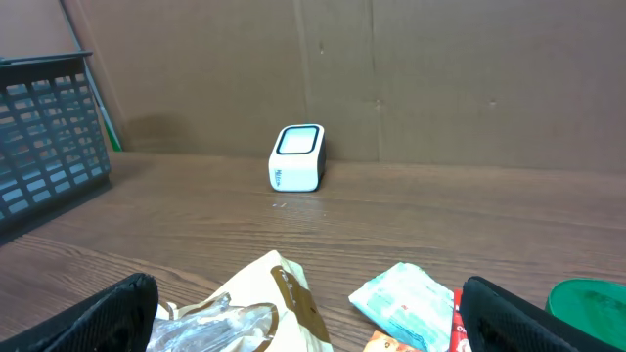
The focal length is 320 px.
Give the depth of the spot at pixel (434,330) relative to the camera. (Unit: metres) About 0.261 metres from the camera.
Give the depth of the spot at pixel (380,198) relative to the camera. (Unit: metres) About 0.514 metres from the camera.
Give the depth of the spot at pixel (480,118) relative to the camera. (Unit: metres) About 0.540 metres from the camera.
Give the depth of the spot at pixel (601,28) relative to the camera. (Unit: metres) About 0.431 metres from the camera.
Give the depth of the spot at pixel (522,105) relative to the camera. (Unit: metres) About 0.507 metres from the camera.
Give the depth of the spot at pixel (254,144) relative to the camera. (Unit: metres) About 0.775 metres from the camera.
